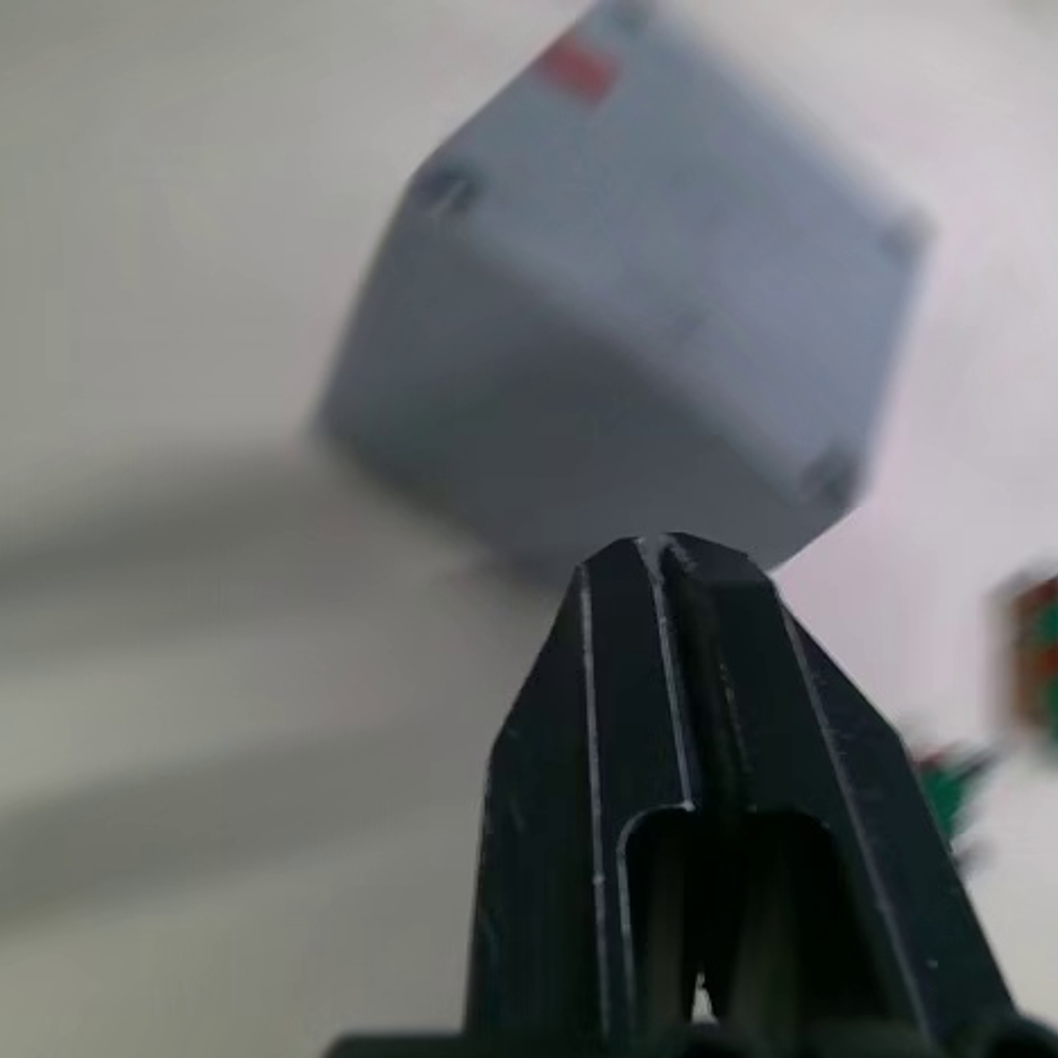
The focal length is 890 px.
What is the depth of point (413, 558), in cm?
14.0
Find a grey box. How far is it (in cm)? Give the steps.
Position in the image: (628, 318)
Edges: (418, 176), (861, 471)
Span in the image = sqrt((861 - 418)^2 + (471 - 176)^2) = 532 px
Actual span: about 6.9 cm
Distance = focal length * actual span / span in the image = 890 * 6.9 / 532 = 11.5 cm
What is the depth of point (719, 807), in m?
0.062
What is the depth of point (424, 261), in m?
0.112
